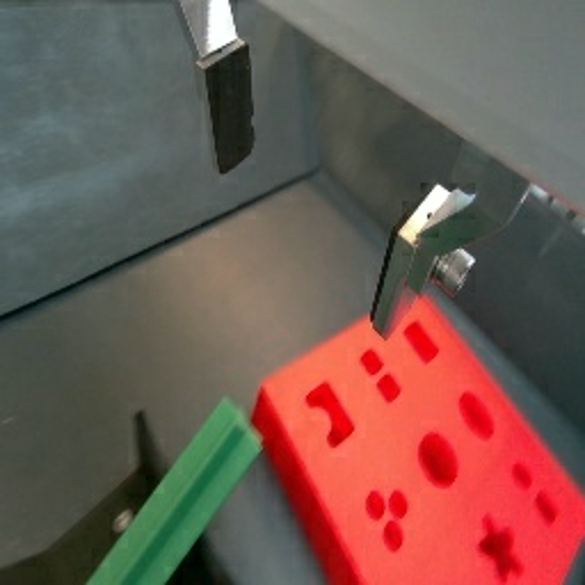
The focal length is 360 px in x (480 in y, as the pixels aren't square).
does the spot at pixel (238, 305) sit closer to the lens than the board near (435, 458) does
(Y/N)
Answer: N
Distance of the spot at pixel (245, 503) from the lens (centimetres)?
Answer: About 30.3 cm
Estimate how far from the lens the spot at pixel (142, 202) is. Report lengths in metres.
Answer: About 0.409 m
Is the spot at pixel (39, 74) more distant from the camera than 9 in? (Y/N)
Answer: Y
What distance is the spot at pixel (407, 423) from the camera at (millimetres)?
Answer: About 325 mm
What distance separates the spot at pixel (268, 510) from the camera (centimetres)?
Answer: About 30.5 cm
